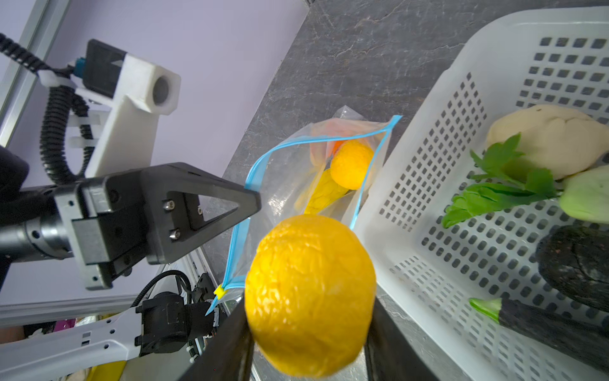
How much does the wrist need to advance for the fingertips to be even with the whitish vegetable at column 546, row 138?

11.7 centimeters.

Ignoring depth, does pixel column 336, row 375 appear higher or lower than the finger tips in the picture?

Lower.

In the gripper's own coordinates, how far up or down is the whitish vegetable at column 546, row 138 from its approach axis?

Up by 3.6 centimeters.

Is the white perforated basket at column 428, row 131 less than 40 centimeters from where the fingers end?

Yep.

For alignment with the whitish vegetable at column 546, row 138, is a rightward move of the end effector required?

Yep.

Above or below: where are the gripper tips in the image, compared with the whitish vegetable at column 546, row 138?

Below.

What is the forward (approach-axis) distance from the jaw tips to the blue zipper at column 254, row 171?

9.6 centimeters.

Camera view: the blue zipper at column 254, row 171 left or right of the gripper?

Left.

